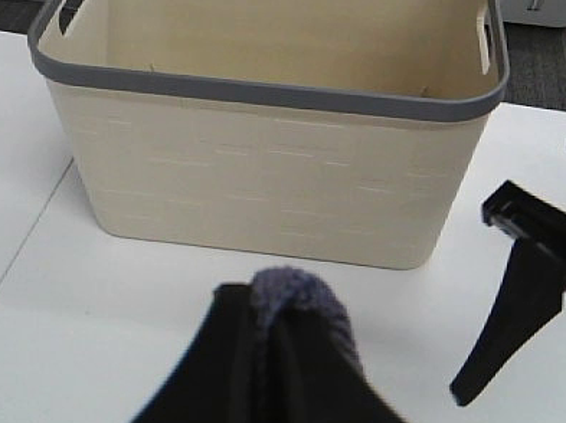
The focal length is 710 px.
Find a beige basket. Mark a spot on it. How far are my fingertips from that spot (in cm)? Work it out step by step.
Where the fingertips would meet: at (254, 333), depth ~ 12.1 cm
Beige basket: at (272, 92), depth ~ 50.5 cm
Ahead = object depth - fingertip depth = 50.5 - 12.1 = 38.4 cm
Right of the fingertips ~ 1.3 cm
Down from the fingertips ~ -7.0 cm
Straight-line distance = sqrt(ahead**2 + right**2 + down**2) = sqrt(38.4**2 + 1.3**2 + (-7.0)**2) = 39.1 cm
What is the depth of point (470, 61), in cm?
60.2
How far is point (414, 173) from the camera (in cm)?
54.2
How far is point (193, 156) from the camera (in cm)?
56.5
